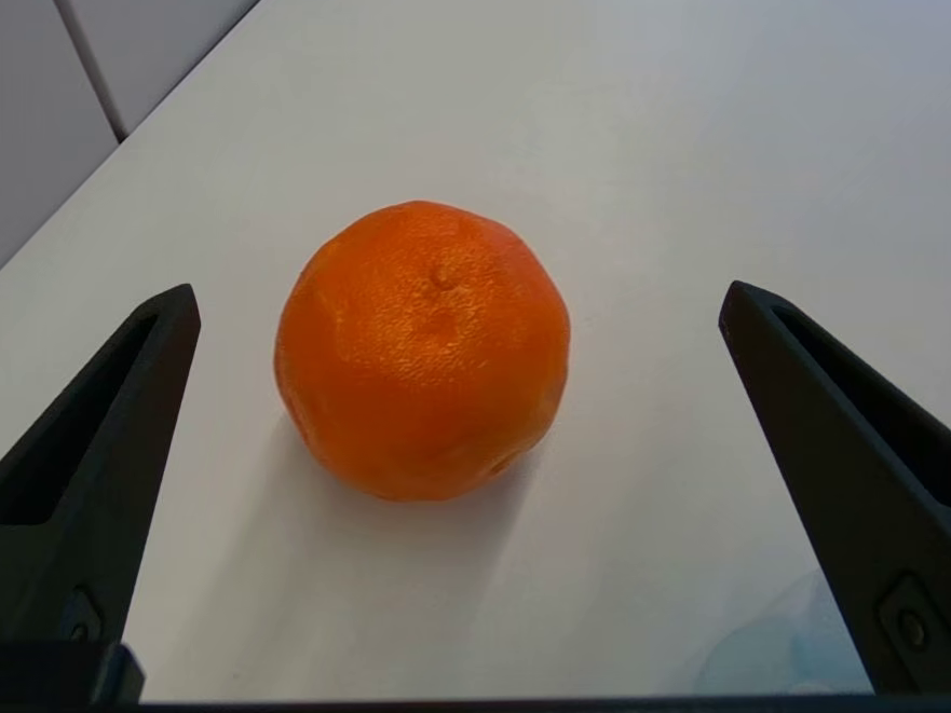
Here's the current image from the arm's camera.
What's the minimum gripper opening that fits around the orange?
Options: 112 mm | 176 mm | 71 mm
71 mm
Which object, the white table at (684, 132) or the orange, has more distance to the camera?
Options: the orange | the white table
the white table
